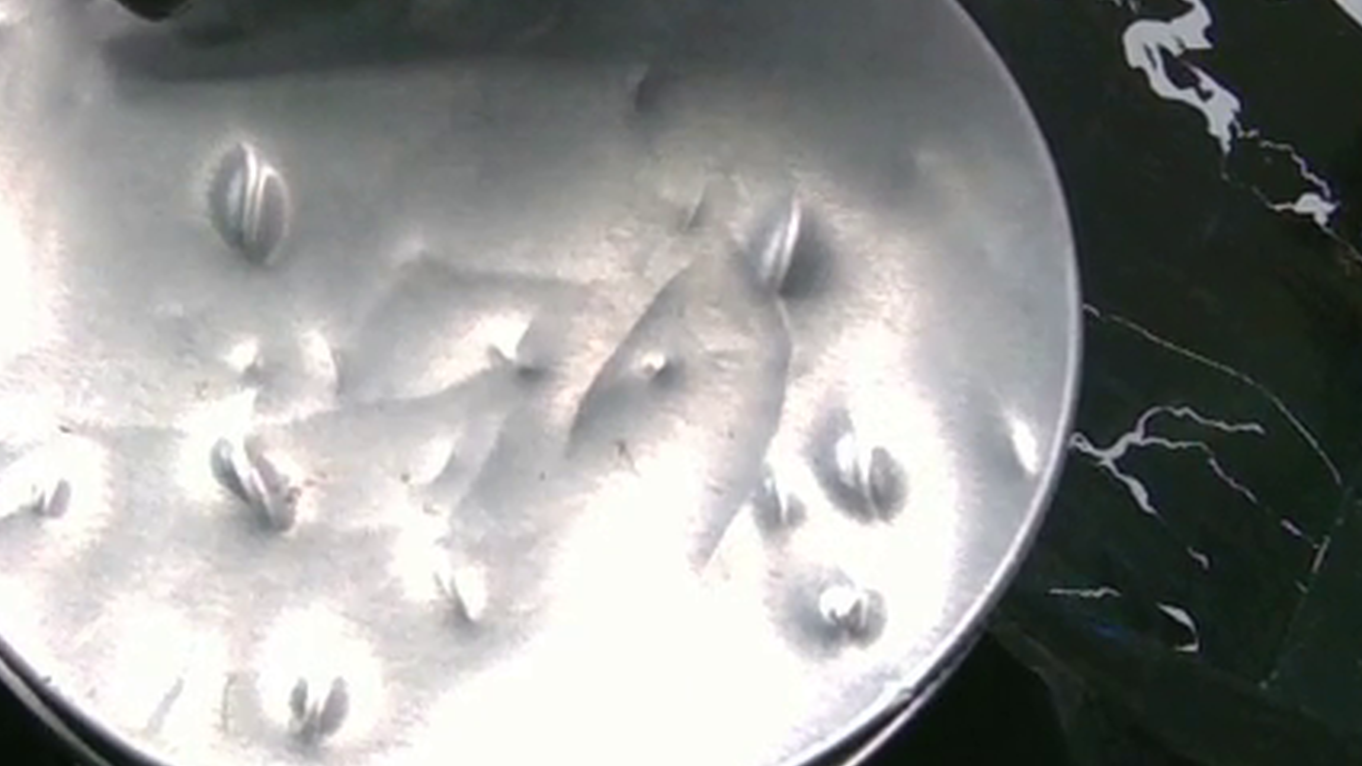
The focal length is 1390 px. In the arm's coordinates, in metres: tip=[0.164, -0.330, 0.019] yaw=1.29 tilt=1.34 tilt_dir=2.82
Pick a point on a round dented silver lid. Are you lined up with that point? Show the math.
Round dented silver lid: at (472, 296)
Going straight down, the gripper lands at: (459, 521)
Offset right in the image ≈ -0.008 m
Offset up in the image ≈ -0.007 m, ignoring height (the point only appears above the landing spot because of the viewpoint)
Image right, in the arm's axes = (cos(yaw), sin(yaw)) = (cos(1.29), sin(1.29)) = (0.277, 0.961)
Image up, in the arm's axes = (-sin(yaw), cos(yaw)) = (-0.961, 0.277)
Move = offset right × image right + offset up × image up = -0.008 × (0.277, 0.961) + (-0.007) × (-0.961, 0.277) = (0.005, -0.010) m
Target = tip + move = (0.164, -0.330) + (0.005, -0.010) = (0.169, -0.340) m
Distance to move = √(0.005² + (-0.010)²) = 0.011 m
Lined up (within 0.02 m)? 0.011 < 0.02, so yes
